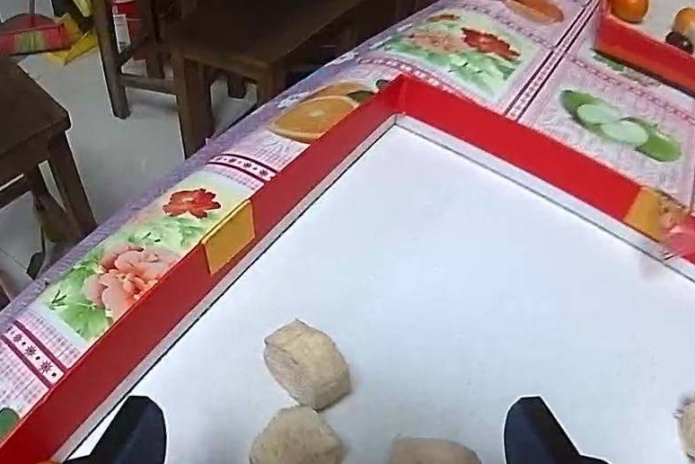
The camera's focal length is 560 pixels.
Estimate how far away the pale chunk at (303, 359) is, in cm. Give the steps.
Physical size ≈ 2.4 cm
Edge pixels: (282, 327), (332, 403)
Size in the image = √((332 - 282)² + (403 - 327)²) = 91 px
Depth = focal length × physical size / size in the image = 560 × 2.4 / 91 = 14.8 cm
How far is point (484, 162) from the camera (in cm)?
22.1
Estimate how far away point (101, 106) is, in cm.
136.2
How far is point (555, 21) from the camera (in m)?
0.34
